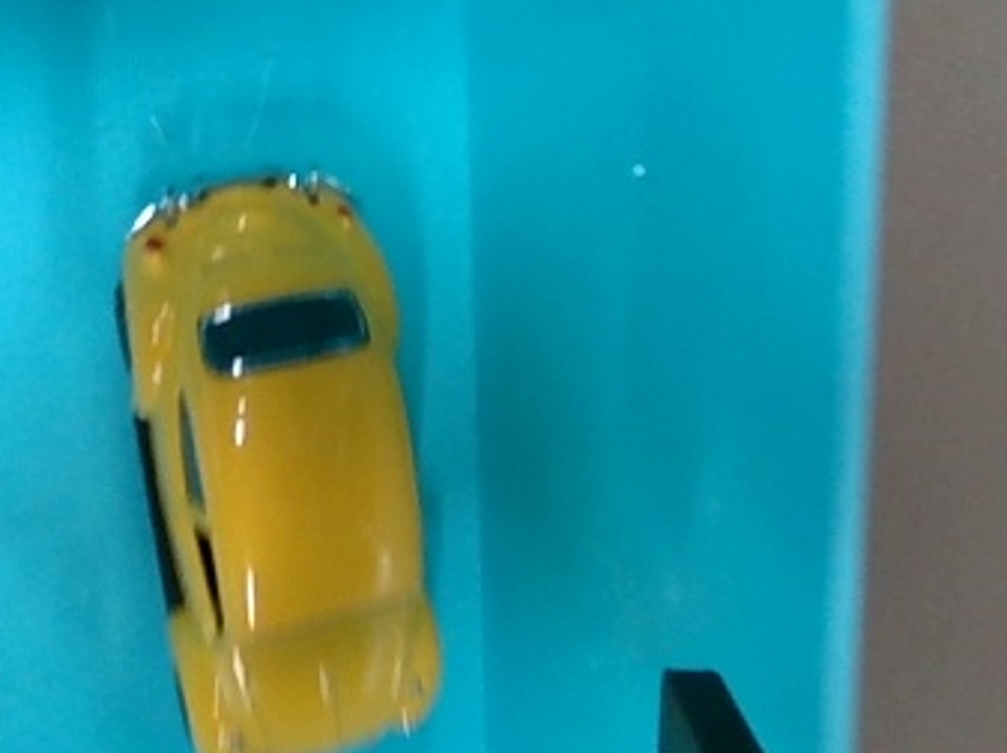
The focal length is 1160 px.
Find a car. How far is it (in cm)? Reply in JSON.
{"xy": [279, 476], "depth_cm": 18.3}
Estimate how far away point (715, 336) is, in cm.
15.7
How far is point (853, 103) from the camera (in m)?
0.130
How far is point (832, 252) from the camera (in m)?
0.134
